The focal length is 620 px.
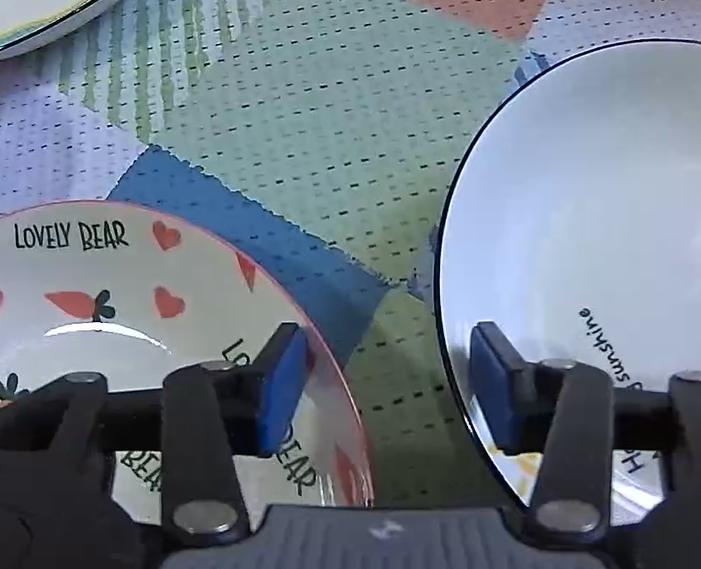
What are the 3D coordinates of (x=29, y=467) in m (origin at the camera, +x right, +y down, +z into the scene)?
(-0.041, 0.025, 0.070)

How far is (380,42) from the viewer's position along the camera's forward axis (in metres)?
0.25

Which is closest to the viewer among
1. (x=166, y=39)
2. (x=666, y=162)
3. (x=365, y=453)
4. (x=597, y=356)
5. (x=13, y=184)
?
(x=365, y=453)

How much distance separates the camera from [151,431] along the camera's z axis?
95 mm

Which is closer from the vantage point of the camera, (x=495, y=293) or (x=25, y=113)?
(x=495, y=293)

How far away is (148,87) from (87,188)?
0.05 metres

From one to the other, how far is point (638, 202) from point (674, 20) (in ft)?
0.39

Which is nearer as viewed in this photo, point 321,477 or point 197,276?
point 321,477

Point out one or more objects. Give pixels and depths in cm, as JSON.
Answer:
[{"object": "table", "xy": [291, 79], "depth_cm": 25.0}, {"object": "bear plate", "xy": [42, 329], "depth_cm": 20.5}]

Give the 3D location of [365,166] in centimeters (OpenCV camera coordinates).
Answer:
(0.5, -4.4, 23.0)

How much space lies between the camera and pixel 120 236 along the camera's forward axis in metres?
0.20

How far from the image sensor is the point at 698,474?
0.213ft

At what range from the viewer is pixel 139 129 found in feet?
0.81

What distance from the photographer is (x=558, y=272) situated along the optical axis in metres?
0.20

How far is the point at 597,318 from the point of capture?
0.19m

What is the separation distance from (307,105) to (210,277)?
0.09m

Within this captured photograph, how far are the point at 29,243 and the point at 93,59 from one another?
0.378 ft

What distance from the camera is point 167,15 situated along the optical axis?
10.68 inches
